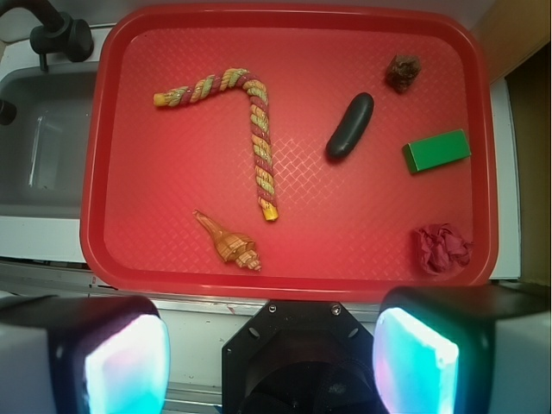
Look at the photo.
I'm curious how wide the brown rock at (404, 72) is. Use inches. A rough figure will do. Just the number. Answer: 1
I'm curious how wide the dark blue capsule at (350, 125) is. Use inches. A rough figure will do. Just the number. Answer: 1
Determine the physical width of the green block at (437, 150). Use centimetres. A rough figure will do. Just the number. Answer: 3
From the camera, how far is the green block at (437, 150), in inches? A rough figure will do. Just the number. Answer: 11
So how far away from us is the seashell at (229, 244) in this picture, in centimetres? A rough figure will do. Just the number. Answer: 28
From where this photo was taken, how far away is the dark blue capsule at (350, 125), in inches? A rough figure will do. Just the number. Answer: 11
